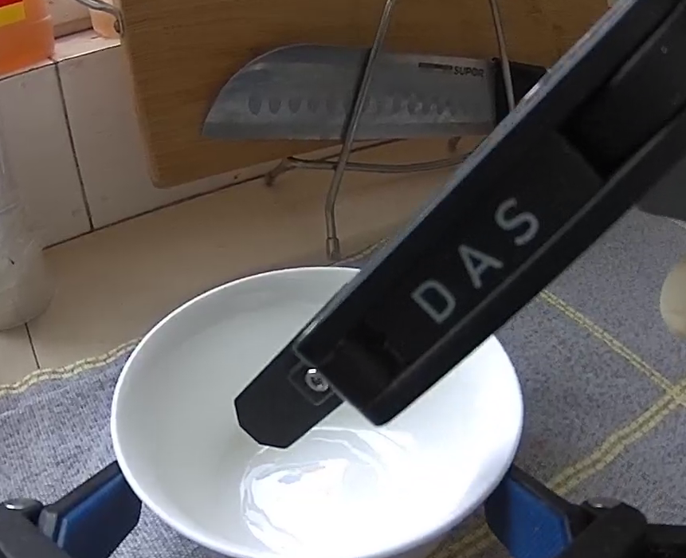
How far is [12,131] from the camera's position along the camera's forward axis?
27.8cm

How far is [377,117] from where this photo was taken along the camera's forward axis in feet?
0.98

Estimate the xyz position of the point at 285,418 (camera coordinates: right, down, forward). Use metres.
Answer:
(-0.011, 0.028, 0.115)

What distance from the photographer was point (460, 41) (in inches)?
12.41

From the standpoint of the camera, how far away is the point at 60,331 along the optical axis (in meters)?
0.26

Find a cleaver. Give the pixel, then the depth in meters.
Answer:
(298, 92), 0.271 meters

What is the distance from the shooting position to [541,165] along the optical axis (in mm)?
68

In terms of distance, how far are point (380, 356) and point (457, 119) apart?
0.879ft

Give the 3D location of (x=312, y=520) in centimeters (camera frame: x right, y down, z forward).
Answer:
(-0.8, 6.5, 15.1)

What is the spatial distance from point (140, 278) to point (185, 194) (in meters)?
0.09

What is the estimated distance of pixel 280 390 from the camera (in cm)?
11.3

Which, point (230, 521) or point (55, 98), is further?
point (55, 98)

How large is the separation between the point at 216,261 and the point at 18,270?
0.10 meters

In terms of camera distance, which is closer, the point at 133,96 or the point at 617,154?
the point at 617,154

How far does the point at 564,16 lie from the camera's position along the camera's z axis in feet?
1.19

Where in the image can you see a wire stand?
(363, 80)

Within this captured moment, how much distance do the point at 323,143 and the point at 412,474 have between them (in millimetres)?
182

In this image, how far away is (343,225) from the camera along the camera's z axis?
0.33 metres

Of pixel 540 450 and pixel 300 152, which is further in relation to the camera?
pixel 300 152
